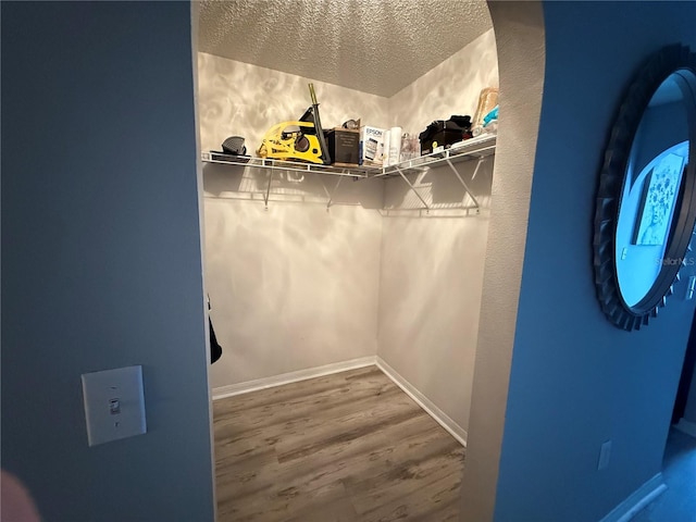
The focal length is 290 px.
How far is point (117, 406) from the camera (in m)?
0.485
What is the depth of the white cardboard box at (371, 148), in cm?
208.6
